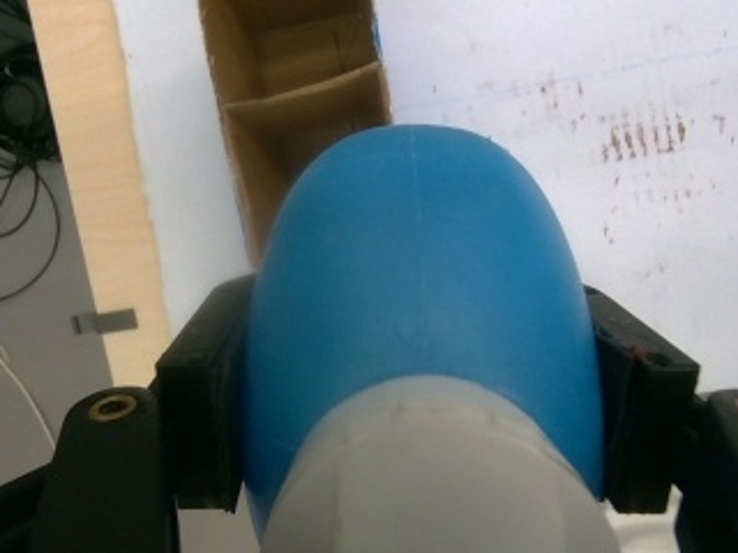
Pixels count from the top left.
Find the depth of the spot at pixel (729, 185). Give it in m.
0.438
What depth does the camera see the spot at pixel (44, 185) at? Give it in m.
1.179
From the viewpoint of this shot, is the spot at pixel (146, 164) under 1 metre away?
Yes
